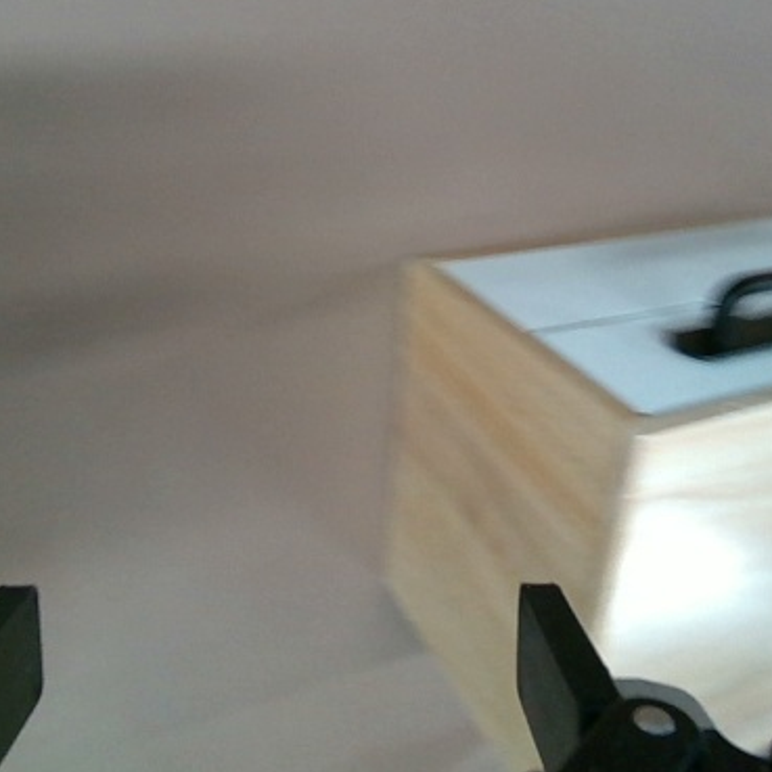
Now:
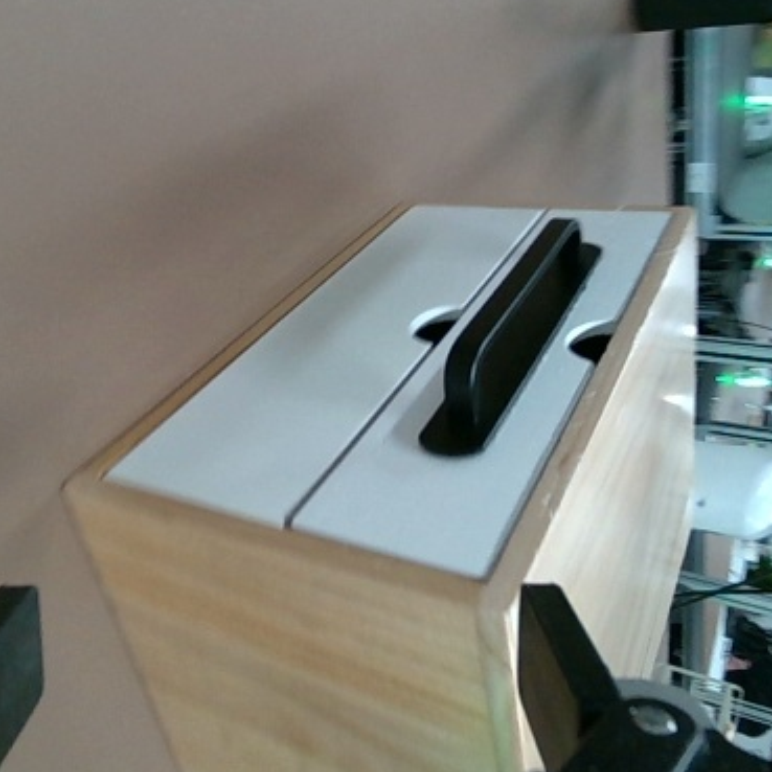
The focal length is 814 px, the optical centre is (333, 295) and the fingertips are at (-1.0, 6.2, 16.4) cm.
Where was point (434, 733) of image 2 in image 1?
[559, 529]
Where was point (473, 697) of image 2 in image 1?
[596, 503]
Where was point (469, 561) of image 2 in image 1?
[643, 404]
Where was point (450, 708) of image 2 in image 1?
[577, 508]
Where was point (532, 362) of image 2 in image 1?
out of view
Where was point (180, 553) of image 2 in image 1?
[458, 330]
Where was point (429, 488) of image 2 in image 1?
[648, 360]
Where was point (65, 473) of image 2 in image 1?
[407, 252]
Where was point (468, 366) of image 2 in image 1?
[736, 299]
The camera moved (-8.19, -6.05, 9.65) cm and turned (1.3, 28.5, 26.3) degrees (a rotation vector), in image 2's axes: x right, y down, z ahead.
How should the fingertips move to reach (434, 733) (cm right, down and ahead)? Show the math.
Match in image 1: (559, 529)
Lens distortion: small
With the camera's turn undone = (559, 529) rotated by (-1.3, -28.5, -26.3) degrees = (242, 509)
Parallax in y = 509 - 733 = -224 px
Pixels from centre = 509 - 295 = 214 px
Depth = (focal length * move down - pixels from centre * move ahead) / parallax = (814 * (-6.05) - 214 * 9.65) / (-224) = (-4924.7 - 2065.1) / (-224) = -6989.8 / (-224) = 31.2 cm
Right of the camera: about 3.9 cm
Down from the camera: about 17.0 cm
From the fingertips = (right, down, depth) - fingertips = (3.9, 17.0, 31.2) - (-1.0, 6.2, 16.4) = (4.9, 10.8, 14.8) cm
Between the fingers? no
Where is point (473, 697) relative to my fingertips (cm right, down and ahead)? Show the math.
Match in image 1: (596, 503)
Lens distortion: small
With the camera's turn undone = (596, 503) rotated by (-1.3, -28.5, -26.3) degrees = (261, 469)
Parallax in y = 469 - 697 = -228 px
Pixels from centre = 469 - 295 = 174 px
Depth = (focal length * move down - pixels from centre * move ahead) / parallax = (814 * (-6.05) - 174 * 9.65) / (-228) = (-4924.7 - 1679.1) / (-228) = -6603.8 / (-228) = 29.0 cm
Right of the camera = (x - centre x) * depth / focal length = (473 - 333) * 29.0 / 814 = 5.0 cm
Down from the camera = (y - centre y) * depth / focal length = (697 - 295) * 29.0 / 814 = 14.3 cm
From the fingertips = (right, down, depth) - fingertips = (5.0, 14.3, 29.0) - (-1.0, 6.2, 16.4) = (6.0, 8.1, 12.6) cm
Between the fingers? no
